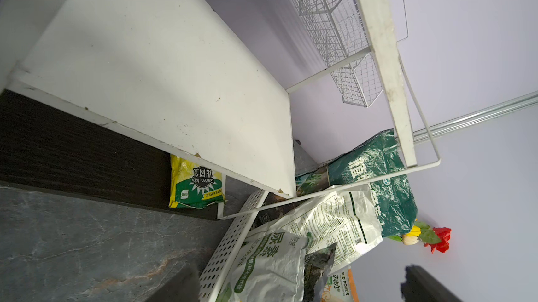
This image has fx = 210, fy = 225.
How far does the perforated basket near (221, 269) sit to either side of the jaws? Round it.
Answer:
11 centimetres to the left
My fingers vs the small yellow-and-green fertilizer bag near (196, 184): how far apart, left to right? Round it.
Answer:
17 centimetres to the left
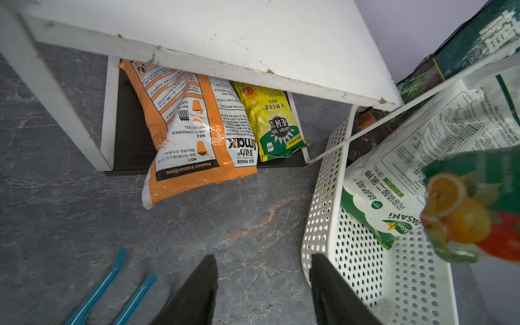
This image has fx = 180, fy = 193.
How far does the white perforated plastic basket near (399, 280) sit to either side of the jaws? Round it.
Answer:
24 centimetres to the right
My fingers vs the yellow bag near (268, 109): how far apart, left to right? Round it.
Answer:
1 centimetre to the right
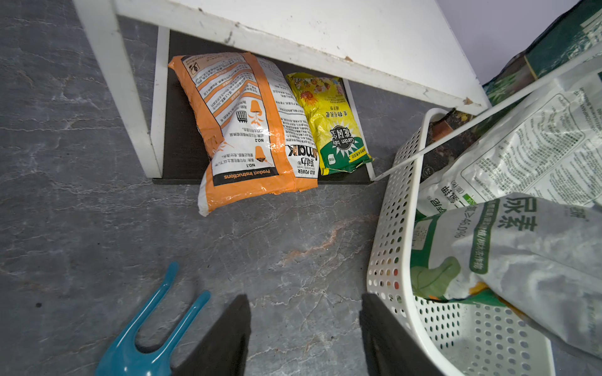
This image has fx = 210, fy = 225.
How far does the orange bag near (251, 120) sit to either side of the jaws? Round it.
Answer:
5 centimetres to the left
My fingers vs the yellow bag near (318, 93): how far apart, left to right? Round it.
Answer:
2 centimetres to the right
